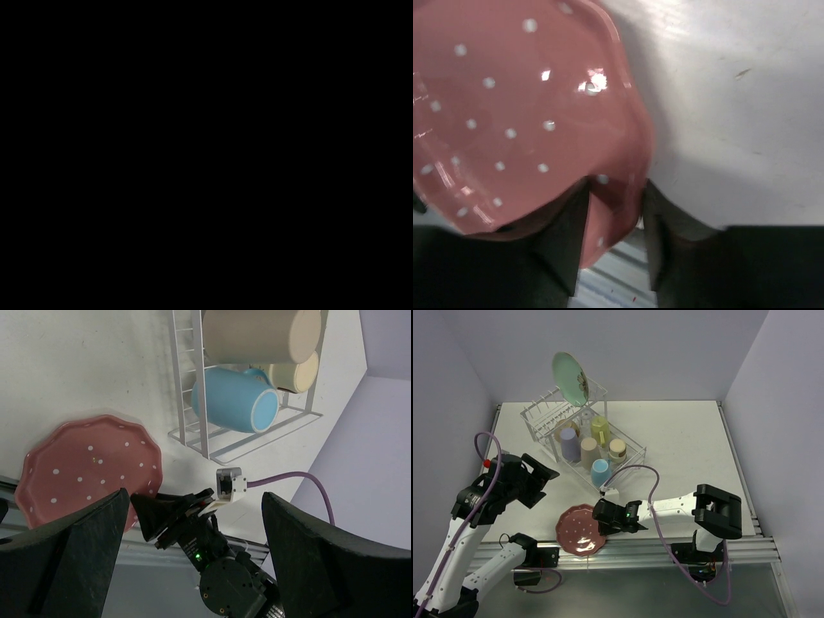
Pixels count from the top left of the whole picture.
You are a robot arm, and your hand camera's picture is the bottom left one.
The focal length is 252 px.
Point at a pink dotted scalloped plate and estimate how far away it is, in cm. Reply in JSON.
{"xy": [83, 470], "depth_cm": 33.9}
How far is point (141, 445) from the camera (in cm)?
38.4
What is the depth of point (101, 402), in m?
0.330
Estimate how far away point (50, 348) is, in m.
0.272
